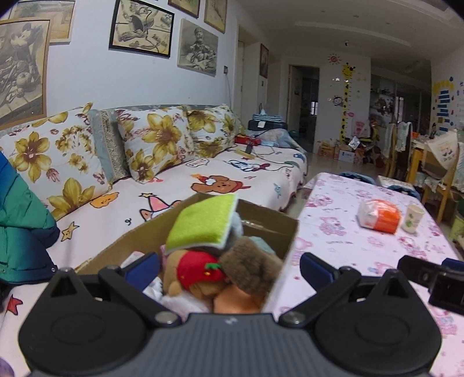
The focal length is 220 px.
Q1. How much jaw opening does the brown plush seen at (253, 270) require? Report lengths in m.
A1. 0.045

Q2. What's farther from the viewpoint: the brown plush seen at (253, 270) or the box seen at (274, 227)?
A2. box

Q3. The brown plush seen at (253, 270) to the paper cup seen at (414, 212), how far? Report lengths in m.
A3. 0.567

